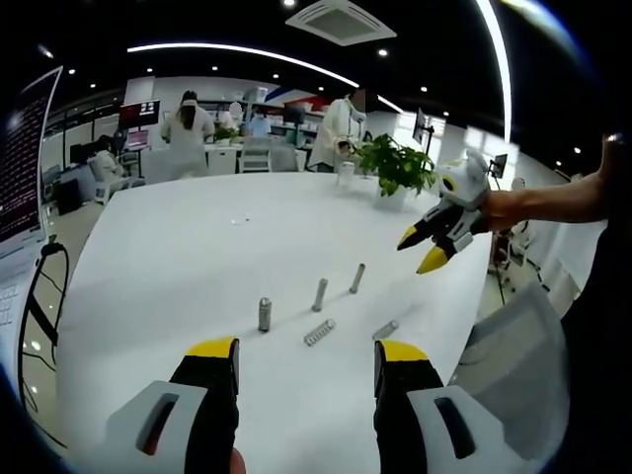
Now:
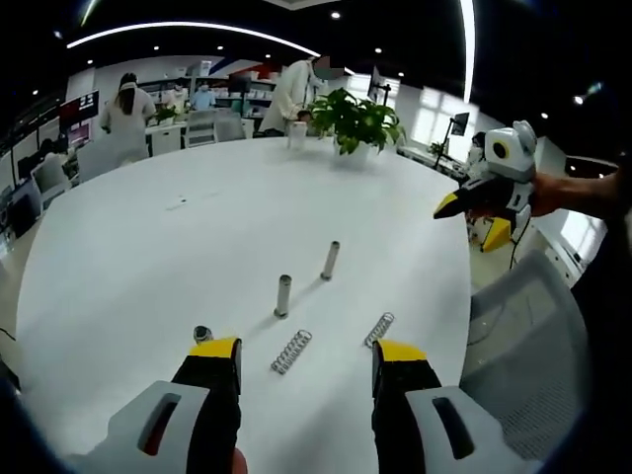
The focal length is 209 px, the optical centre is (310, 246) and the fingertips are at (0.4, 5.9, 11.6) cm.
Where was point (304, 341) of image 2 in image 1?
[330, 327]
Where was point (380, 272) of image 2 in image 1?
[395, 292]
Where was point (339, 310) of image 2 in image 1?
[358, 313]
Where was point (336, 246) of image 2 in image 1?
[362, 267]
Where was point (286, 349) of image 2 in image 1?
[316, 329]
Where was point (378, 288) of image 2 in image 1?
[391, 304]
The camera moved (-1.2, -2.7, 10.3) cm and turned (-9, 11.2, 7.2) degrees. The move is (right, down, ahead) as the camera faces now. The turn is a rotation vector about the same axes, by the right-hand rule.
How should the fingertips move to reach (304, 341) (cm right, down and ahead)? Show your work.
Match in image 1: (330, 327)
Lens distortion: small
Corrected for the turn = (330, 327) rotated by (9, -11.2, -7.2) degrees = (297, 290)
Shift in y = 290 − 341 = -51 px
Pixels from centre = 290 − 246 = 44 px
Depth = (focal length × move down − pixels from centre × move ahead) ÷ shift = (209 × (-2.7) − 44 × 10.3) ÷ (-51) = (-564.3 − 453.2) ÷ (-51) = -1017.5 ÷ (-51) = 20.0 cm
Right of the camera ≈ -0.6 cm
Down from the camera ≈ 9.7 cm
Offset = (right, down, depth) − fingertips = (-0.6, 9.7, 20.0) − (0.4, 5.9, 11.6) = (-1.0, 3.8, 8.4) cm
If I closed now, would that point be between the fingertips? no
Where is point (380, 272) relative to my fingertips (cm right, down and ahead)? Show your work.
Match in image 1: (395, 292)
Lens distortion: too large to triangulate
Depth ≈ 31.3 cm
Right of the camera ≈ 10.9 cm
Down from the camera ≈ 4.0 cm
Offset = (right, down, depth) − fingertips = (10.9, 4.0, 31.3) − (0.4, 5.9, 11.6) = (10.5, -1.9, 19.7) cm
If I closed now, would that point be between the fingertips? no
